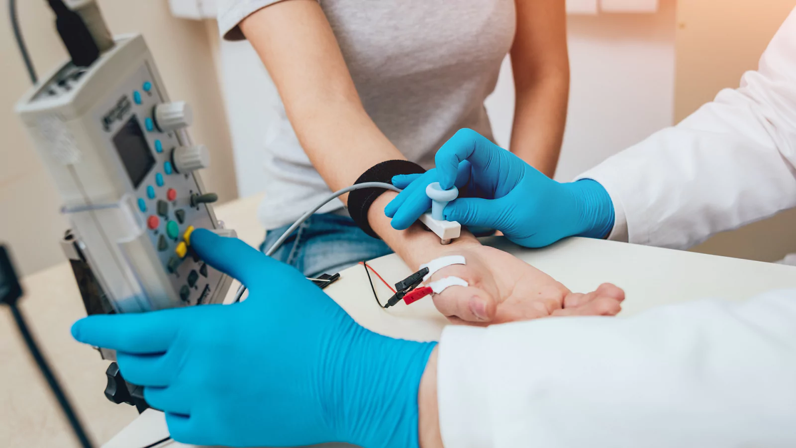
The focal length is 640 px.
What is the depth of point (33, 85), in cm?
35.4
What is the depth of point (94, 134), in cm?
36.2
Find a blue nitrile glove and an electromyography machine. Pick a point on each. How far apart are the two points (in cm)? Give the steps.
Blue nitrile glove: pixel (266, 364), depth ≈ 41.5 cm
Electromyography machine: pixel (127, 178), depth ≈ 39.1 cm
Difference in the image plane ≈ 14.3 cm
Depth difference = 41.5 - 39.1 = 2.4 cm
Straight-line distance = √(difference in the image plane² + depth difference²) = √(14.3² + 2.4²) = 14.5 cm
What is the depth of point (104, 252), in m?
0.391
